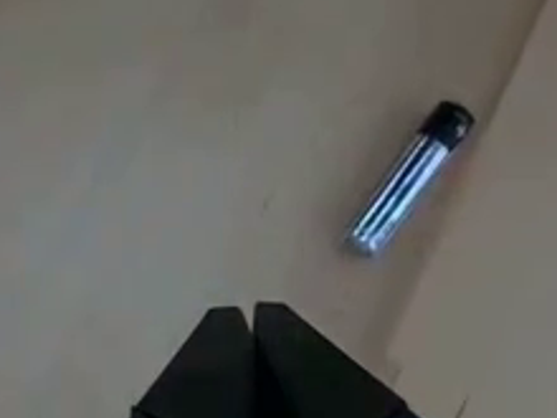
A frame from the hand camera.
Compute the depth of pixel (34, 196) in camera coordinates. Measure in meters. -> 0.192 meters.
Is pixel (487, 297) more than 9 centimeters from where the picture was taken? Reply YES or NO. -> YES.
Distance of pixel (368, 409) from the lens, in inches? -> 3.0 inches.
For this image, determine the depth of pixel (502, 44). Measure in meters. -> 0.223 meters.
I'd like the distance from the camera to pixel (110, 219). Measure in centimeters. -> 19.4 centimeters.
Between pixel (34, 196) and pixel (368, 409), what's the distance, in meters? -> 0.134 meters.
